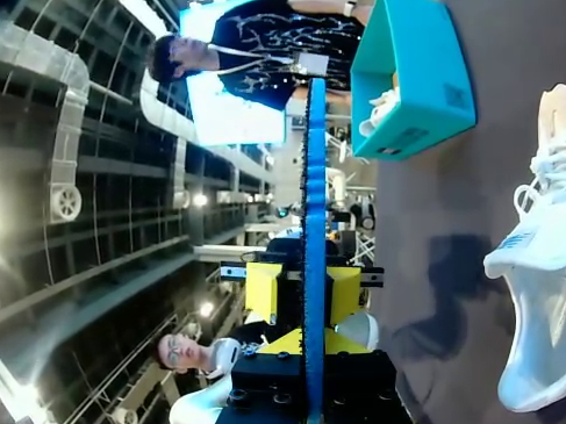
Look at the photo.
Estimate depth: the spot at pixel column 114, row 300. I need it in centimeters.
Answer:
376.1
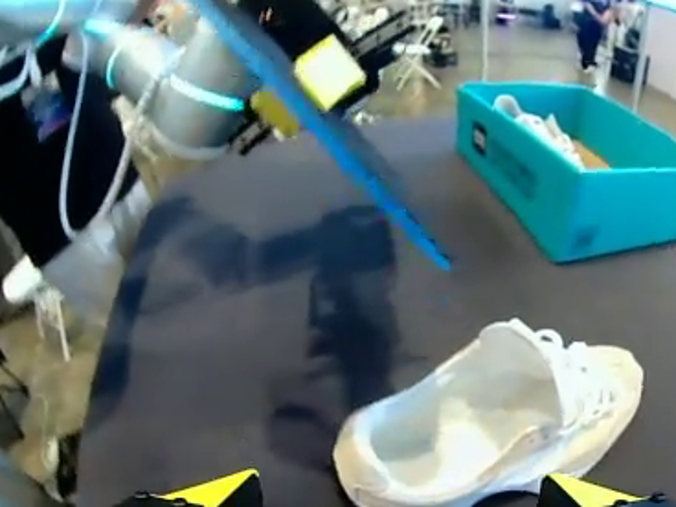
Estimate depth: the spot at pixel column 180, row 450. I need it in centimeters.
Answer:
33.9
